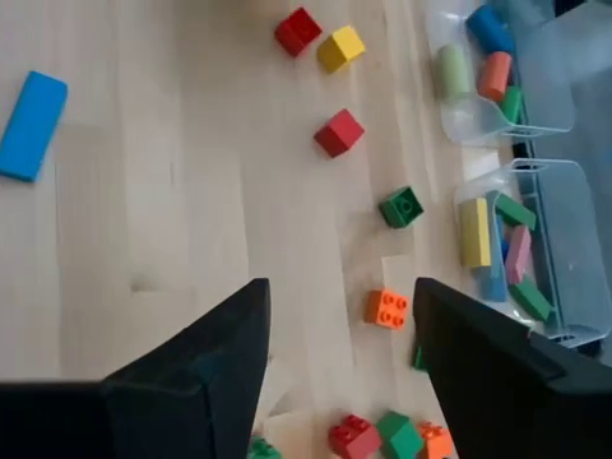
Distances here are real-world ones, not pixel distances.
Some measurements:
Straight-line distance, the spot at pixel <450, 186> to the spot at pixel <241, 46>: 0.278 metres.
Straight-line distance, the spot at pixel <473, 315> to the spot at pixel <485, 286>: 0.419 metres.
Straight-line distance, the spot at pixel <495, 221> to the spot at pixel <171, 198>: 0.343 metres.
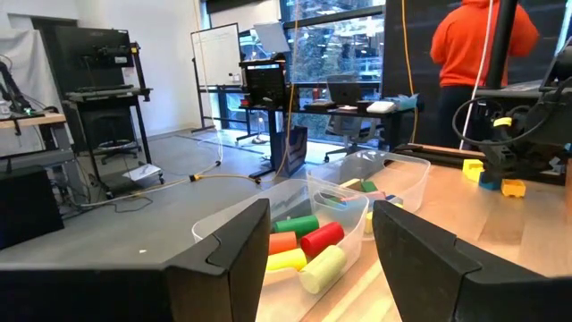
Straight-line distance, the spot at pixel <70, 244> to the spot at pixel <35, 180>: 0.529 metres.
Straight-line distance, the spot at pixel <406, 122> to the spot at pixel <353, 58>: 1.342 metres.
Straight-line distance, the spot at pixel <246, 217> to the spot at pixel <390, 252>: 0.046 metres.
